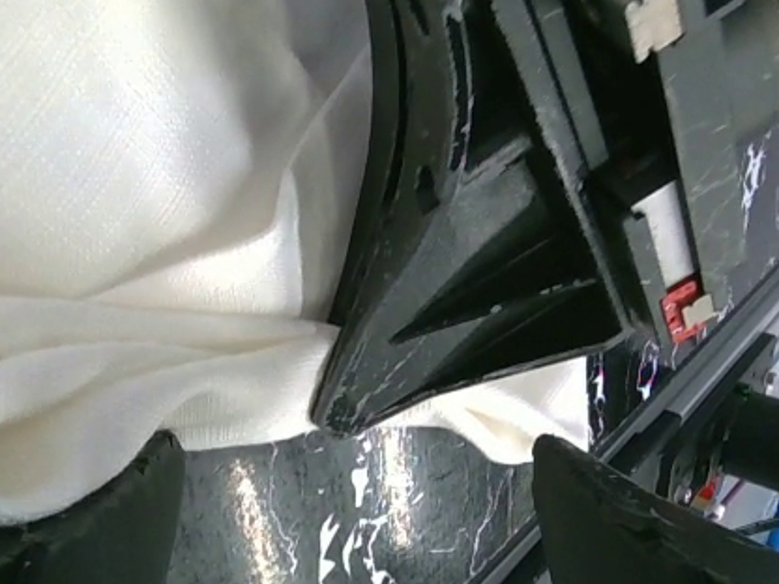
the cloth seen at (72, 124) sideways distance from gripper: Left 52 mm
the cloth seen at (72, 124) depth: 129 mm
